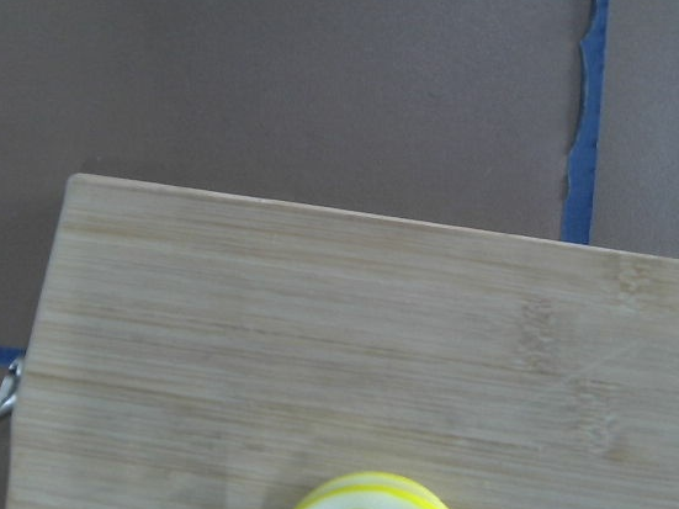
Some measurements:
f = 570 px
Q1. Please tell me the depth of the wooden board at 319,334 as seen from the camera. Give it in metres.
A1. It's roughly 0.184 m from the lens.

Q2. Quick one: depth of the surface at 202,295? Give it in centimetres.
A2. I'd estimate 18.6 cm.

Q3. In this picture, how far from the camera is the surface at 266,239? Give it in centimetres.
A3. The camera is 18.9 cm from the surface at 266,239.

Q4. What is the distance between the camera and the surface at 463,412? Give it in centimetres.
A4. Its depth is about 18.0 cm.

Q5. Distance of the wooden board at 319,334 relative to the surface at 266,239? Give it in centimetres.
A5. 3.6 cm

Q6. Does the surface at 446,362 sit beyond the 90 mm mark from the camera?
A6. yes

